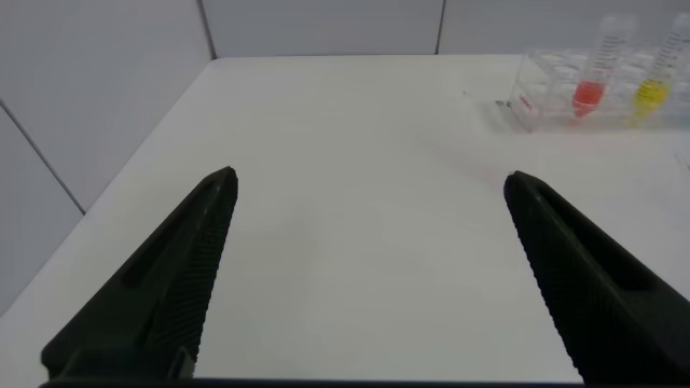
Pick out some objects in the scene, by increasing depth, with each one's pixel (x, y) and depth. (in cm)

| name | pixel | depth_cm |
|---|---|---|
| tube with red liquid | [616, 31] | 35.4 |
| tube with yellow liquid | [670, 60] | 36.9 |
| clear plastic tube rack | [544, 87] | 43.4 |

